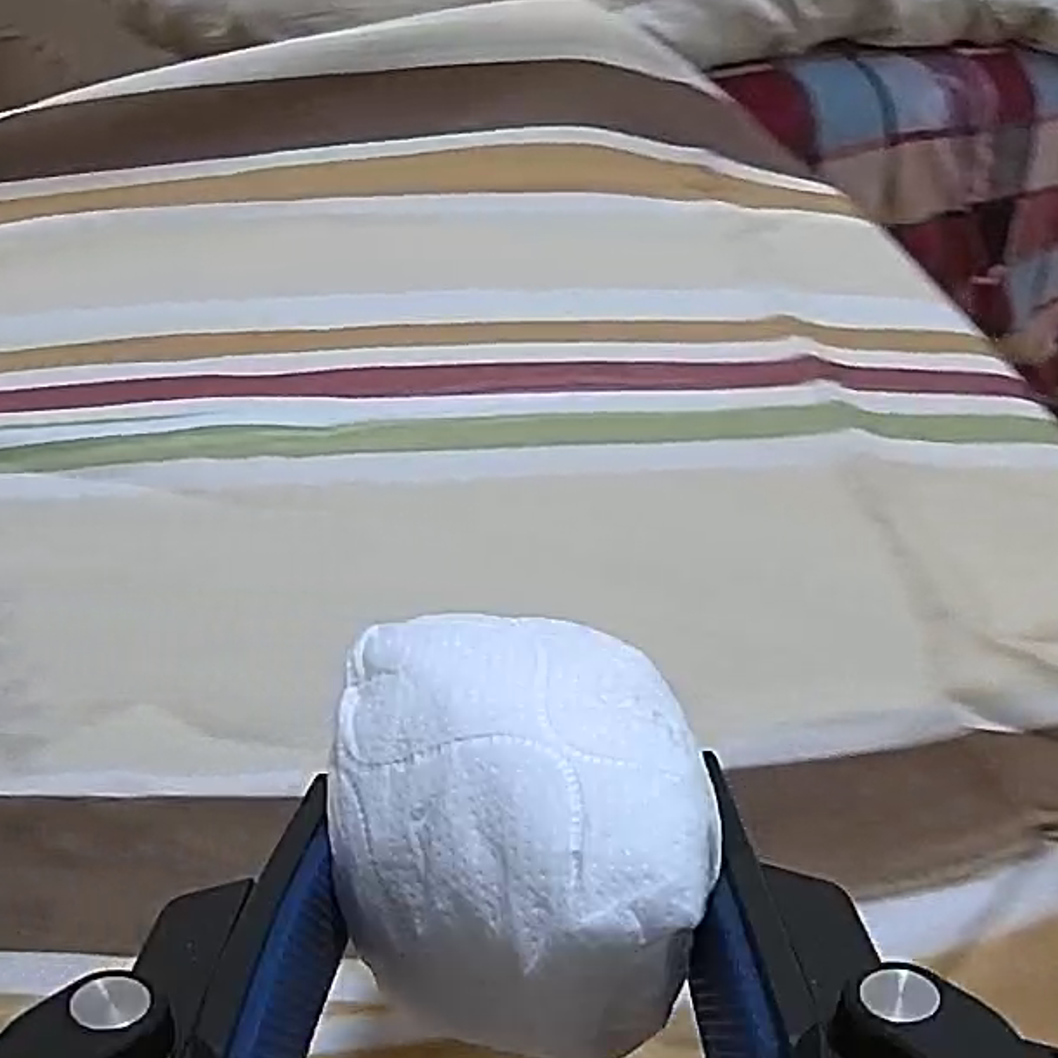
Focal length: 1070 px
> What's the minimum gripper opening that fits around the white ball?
37 millimetres
